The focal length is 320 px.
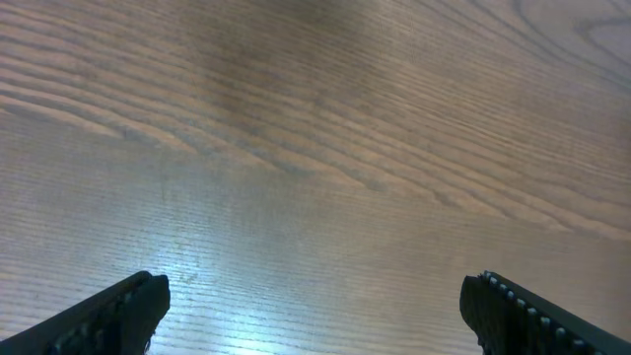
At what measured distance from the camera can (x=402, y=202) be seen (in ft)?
1.086

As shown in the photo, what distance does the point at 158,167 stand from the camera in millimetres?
269

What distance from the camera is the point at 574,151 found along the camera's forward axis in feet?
1.280

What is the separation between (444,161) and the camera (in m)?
0.342

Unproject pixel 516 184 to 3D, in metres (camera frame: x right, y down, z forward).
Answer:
(0.230, 0.008, 0.368)

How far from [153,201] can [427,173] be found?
26.4cm

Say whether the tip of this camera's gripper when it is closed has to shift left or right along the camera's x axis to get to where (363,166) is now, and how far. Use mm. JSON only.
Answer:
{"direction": "right", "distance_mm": 46}

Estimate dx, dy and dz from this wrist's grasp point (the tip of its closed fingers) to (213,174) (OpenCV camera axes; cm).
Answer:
(-9.1, -3.7, 18.6)

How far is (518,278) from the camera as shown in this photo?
375 mm

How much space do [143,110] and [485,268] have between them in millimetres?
384

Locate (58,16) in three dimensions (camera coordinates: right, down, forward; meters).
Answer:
(-0.202, -0.126, 0.247)

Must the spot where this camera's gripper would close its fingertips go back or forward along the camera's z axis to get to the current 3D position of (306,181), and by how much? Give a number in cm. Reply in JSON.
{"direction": "forward", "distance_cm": 20.8}

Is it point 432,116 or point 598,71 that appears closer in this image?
point 432,116

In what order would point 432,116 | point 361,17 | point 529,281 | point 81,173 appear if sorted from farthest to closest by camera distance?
1. point 529,281
2. point 432,116
3. point 361,17
4. point 81,173

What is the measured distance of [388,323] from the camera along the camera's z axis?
33.2 centimetres

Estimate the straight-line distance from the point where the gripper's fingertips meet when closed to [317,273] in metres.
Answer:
0.223

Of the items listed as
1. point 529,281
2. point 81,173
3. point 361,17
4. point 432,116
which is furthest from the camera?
point 529,281

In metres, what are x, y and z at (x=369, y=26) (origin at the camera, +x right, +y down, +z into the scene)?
(0.050, -0.149, 0.314)

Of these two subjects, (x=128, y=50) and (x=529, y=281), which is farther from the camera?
(x=529, y=281)

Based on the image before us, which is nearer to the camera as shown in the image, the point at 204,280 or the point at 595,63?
the point at 204,280

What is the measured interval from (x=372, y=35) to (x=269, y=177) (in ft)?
0.565

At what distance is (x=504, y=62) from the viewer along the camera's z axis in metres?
0.358

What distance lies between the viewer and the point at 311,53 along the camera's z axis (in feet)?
0.984

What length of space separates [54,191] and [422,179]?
0.329 metres

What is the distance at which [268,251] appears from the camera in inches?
11.68

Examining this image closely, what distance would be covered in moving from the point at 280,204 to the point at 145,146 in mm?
125

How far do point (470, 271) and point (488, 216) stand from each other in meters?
0.065
